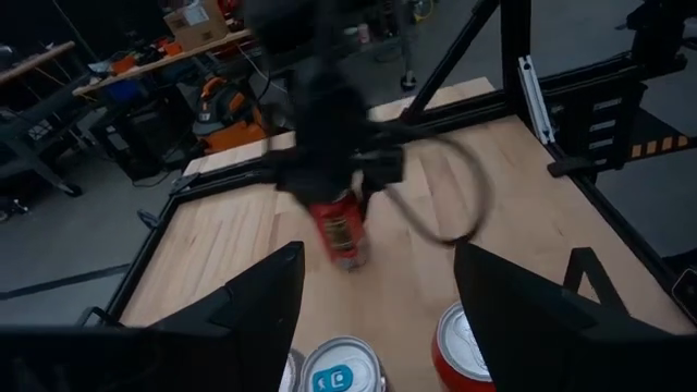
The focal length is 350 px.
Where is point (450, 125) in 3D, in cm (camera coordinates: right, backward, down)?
(18.9, -66.8, -13.9)

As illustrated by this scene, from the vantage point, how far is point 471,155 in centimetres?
59.6

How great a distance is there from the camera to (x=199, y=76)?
340.6 cm

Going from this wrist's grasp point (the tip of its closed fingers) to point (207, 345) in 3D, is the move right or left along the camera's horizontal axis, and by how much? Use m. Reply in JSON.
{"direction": "left", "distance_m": 0.030}

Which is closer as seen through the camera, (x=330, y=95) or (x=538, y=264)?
(x=330, y=95)

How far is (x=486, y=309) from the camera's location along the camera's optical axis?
0.286 feet

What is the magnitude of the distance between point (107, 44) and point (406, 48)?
3.185m

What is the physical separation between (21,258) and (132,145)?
1116mm

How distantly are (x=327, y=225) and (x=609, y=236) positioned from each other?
335 millimetres

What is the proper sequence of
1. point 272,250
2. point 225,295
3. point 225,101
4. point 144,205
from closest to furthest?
point 225,295, point 272,250, point 225,101, point 144,205

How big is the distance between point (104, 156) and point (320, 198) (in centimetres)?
410.9

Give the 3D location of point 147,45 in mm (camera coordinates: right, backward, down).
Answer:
(-1594, -2737, -1207)

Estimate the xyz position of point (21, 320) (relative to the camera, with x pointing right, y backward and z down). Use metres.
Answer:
(-1.885, -1.999, 0.696)

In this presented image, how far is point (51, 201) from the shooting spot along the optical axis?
315.7 cm

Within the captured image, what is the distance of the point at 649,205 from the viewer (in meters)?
1.378

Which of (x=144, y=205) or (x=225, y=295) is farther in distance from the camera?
(x=144, y=205)

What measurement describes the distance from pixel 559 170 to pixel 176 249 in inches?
25.84

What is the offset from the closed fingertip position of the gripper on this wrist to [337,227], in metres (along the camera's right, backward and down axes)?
(-0.027, -0.316, 0.015)

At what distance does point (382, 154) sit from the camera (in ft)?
1.224

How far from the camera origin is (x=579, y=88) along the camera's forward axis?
24.46 inches

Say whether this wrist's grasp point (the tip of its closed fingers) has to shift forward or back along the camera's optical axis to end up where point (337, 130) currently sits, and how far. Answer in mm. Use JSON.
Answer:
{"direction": "forward", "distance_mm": 190}

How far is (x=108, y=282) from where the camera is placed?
2.025 metres

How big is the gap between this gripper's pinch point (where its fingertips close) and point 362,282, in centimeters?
37.7

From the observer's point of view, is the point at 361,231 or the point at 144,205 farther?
the point at 144,205

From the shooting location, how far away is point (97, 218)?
8.729ft

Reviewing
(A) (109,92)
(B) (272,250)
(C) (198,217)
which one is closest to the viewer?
(B) (272,250)

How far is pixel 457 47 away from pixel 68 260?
9.161 feet
